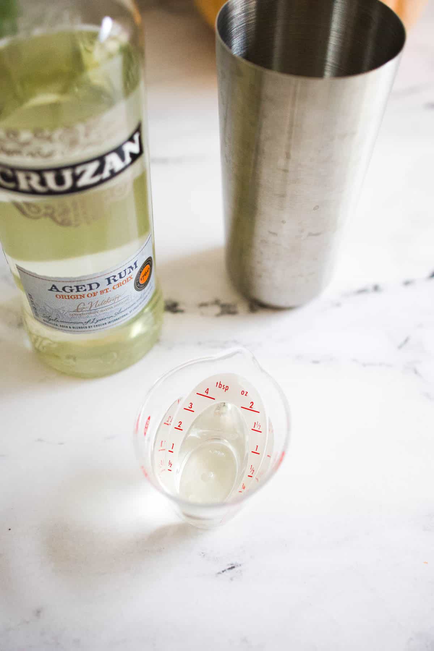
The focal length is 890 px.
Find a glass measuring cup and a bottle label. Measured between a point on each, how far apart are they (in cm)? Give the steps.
Glass measuring cup: pixel (212, 435), depth ≈ 42.7 cm
Bottle label: pixel (92, 295), depth ≈ 40.6 cm
Gap across the image ≈ 8.6 cm
Depth gap = 42.7 − 40.6 = 2.1 cm
Straight-line distance = √(gap across the image² + depth gap²) = √(8.6² + 2.1²) = 8.9 cm
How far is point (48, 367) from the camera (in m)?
0.455
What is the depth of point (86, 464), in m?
0.423
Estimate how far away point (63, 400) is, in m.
0.443
